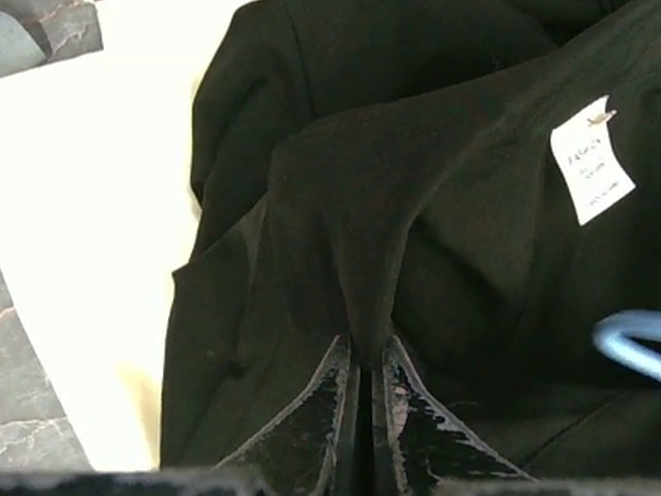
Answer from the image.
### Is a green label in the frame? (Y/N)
N

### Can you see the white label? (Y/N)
Y

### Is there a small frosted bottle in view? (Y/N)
N

